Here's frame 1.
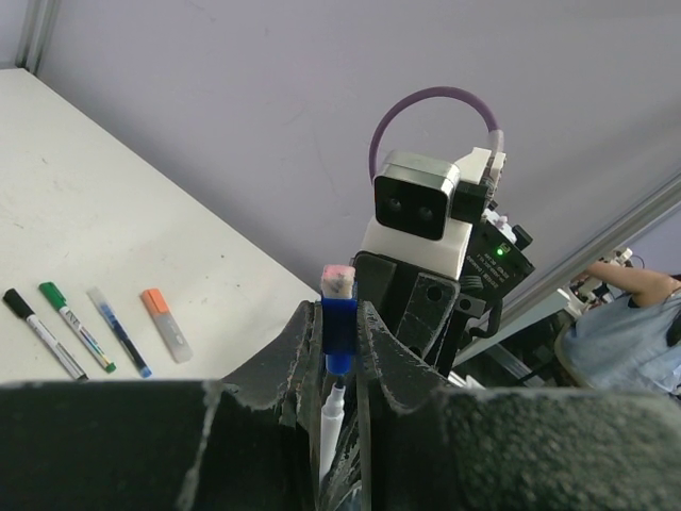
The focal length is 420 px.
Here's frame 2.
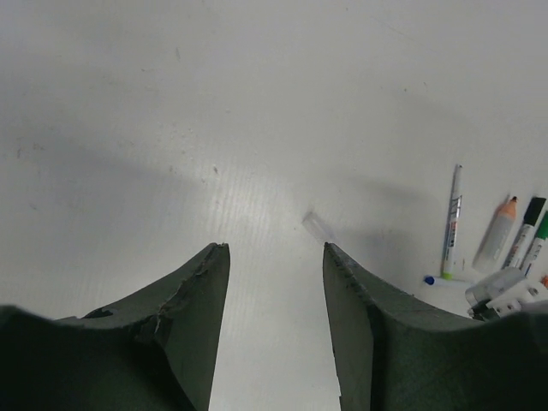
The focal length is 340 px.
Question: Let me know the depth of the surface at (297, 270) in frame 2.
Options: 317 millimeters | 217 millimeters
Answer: 317 millimeters

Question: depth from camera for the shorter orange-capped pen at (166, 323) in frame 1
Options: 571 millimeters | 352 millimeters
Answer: 571 millimeters

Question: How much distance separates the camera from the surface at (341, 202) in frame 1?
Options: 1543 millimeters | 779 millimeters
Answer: 779 millimeters

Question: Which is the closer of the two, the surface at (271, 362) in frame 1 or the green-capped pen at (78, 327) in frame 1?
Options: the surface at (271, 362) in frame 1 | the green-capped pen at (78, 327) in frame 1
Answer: the surface at (271, 362) in frame 1

